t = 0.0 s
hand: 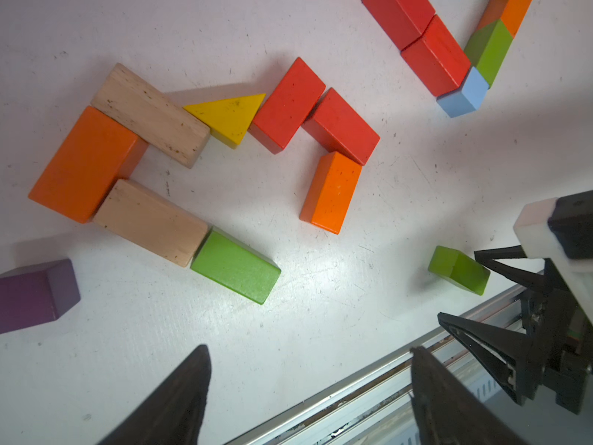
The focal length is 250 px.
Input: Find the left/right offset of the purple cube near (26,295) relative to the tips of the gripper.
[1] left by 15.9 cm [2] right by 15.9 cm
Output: [1]
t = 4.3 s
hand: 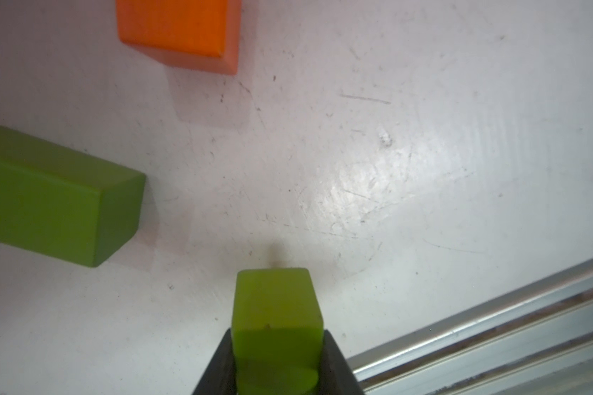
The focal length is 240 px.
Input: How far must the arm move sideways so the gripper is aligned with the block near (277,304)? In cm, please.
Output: Right by 0.1 cm.
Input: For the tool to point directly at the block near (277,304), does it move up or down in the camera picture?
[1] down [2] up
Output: [2]
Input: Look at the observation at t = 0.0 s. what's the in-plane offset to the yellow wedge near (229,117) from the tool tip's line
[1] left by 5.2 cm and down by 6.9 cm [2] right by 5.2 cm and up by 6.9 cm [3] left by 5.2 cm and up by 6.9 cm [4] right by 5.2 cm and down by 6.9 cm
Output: [3]
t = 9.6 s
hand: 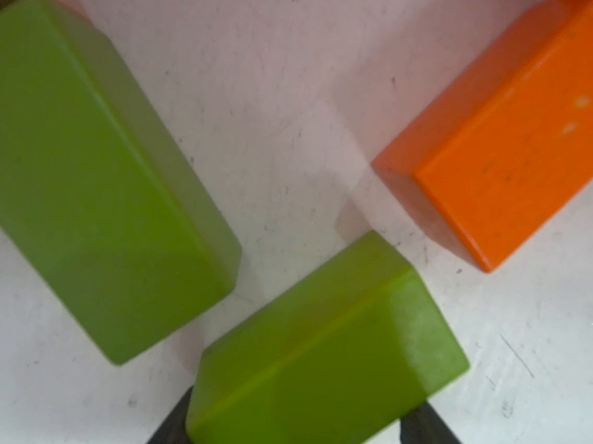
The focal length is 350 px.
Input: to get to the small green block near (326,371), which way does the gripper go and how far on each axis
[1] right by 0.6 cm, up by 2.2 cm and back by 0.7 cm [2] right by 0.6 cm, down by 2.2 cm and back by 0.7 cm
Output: [1]
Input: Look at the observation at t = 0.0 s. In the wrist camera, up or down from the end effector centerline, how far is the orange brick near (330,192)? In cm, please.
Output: Up by 1.4 cm.
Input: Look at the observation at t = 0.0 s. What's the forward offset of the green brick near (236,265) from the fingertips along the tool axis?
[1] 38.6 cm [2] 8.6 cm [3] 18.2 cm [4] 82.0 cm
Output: [2]
